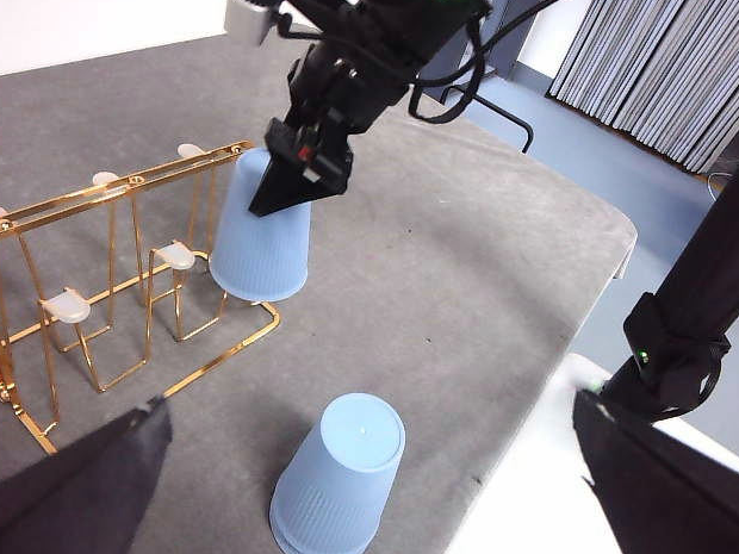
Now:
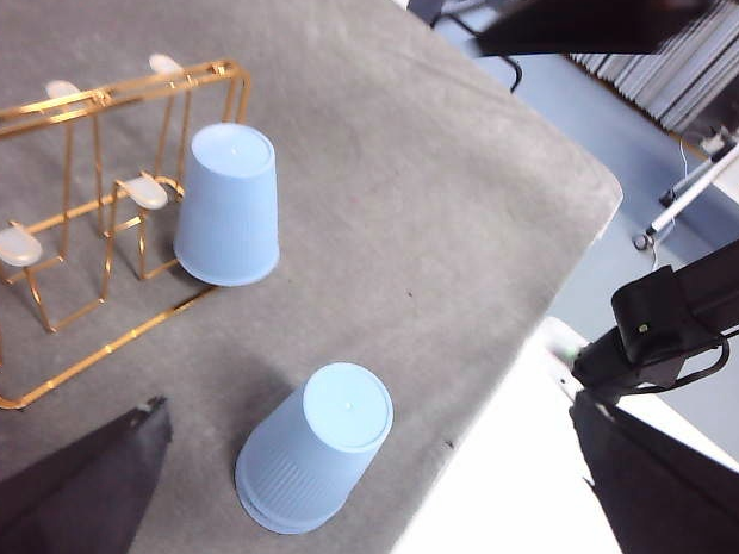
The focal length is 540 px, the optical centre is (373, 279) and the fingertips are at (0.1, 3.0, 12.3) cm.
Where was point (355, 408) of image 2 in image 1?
[369, 432]
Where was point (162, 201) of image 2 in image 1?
[192, 262]
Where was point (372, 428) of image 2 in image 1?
[387, 448]
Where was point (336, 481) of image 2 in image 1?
[363, 508]
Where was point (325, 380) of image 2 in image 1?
[340, 408]
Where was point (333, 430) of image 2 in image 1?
[351, 453]
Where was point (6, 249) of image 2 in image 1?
[61, 309]
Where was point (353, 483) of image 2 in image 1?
[379, 511]
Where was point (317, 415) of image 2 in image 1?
[335, 440]
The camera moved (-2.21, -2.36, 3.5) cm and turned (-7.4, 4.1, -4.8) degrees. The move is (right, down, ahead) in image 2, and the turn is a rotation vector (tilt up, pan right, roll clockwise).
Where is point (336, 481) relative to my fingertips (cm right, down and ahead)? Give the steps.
In image 1: (363, 508)
Lens distortion: small
Without the rotation = (363, 508) rotated by (7.4, -4.1, 4.8) degrees = (310, 427)
Shift in y = 427 − 481 = -54 px
Pixels from centre = 427 − 279 = 148 px
Depth = (focal length × move down − pixels from centre × move ahead) ÷ shift = (540 × (-2.36) − 148 × 3.5) ÷ (-54) = (-1274.4 − 518) ÷ (-54) = -1792.4 ÷ (-54) = 33.2 cm
Right of the camera = (x − centre x) × depth ÷ focal length = (336 − 373) × 33.2 ÷ 540 = -2.3 cm
Down from the camera = (y − centre y) × depth ÷ focal length = (481 − 279) × 33.2 ÷ 540 = 12.4 cm
From the fingertips = (right, down, depth) − fingertips = (-2.3, 12.4, 33.2) − (0.1, 3.0, 12.3) = (-2.4, 9.4, 20.9) cm
Between the fingers? no
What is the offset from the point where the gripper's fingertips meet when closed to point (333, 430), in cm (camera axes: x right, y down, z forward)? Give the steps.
In image 1: (351, 453)
Lens distortion: small
Without the rotation = (351, 453) rotated by (7.4, -4.1, 4.8) degrees = (302, 376)
Shift in y = 376 − 430 = -54 px
Pixels from centre = 376 − 279 = 97 px
Depth = (focal length × move down − pixels from centre × move ahead) ÷ shift = (540 × (-2.36) − 97 × 3.5) ÷ (-54) = (-1274.4 − 339.5) ÷ (-54) = -1613.9 ÷ (-54) = 29.9 cm
Right of the camera = (x − centre x) × depth ÷ focal length = (333 − 373) × 29.9 ÷ 540 = -2.2 cm
Down from the camera = (y − centre y) × depth ÷ focal length = (430 − 279) × 29.9 ÷ 540 = 8.4 cm
From the fingertips = (right, down, depth) − fingertips = (-2.2, 8.4, 29.9) − (0.1, 3.0, 12.3) = (-2.3, 5.4, 17.6) cm
Between the fingers? no
